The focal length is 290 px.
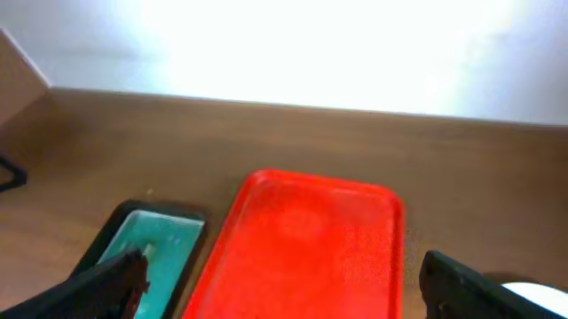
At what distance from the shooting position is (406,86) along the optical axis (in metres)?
0.63

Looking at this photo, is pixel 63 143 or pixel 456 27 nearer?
pixel 456 27

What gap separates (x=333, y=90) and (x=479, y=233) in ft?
1.36

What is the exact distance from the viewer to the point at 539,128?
62.0cm

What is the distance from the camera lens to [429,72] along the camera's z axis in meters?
0.59

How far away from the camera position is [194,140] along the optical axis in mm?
713

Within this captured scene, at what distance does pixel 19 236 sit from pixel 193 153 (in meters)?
0.37

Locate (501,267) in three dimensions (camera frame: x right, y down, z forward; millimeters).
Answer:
(339, 168, 439)

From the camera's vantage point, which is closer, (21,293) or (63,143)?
(21,293)

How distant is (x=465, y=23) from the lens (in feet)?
1.68

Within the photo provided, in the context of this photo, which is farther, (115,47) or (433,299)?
(115,47)

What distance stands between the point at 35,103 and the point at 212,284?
35.39 inches

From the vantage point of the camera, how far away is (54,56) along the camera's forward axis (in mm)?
852

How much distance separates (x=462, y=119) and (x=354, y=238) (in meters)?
0.40

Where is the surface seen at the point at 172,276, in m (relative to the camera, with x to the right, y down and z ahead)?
(-0.180, 0.196, 0.474)

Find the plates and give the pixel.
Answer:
[537, 300]

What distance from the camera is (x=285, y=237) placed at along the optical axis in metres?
0.51

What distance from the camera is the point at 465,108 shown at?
63.4 centimetres
